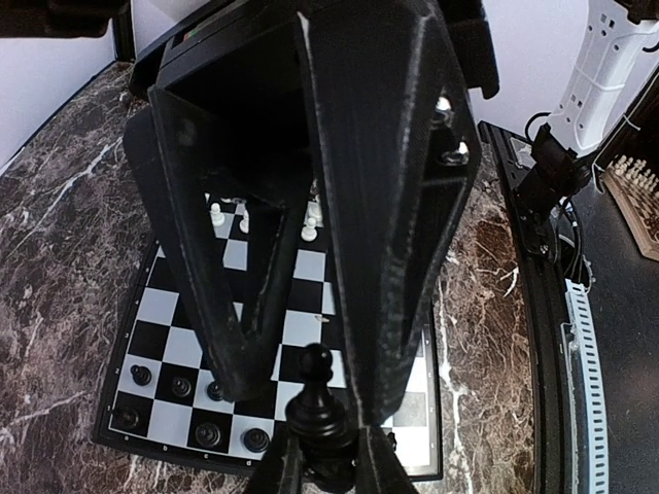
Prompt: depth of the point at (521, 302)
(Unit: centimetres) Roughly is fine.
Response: Roughly 37 centimetres from the viewpoint.

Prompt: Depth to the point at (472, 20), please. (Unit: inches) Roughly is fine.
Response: It's roughly 3 inches from the lens.

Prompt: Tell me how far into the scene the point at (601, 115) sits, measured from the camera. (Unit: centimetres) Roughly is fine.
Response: 29 centimetres from the camera.

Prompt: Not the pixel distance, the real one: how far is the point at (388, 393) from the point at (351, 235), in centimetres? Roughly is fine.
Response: Straight line: 4 centimetres.

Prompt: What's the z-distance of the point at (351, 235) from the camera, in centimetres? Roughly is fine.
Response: The depth is 6 centimetres.

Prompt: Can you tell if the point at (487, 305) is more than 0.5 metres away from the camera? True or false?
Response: False.

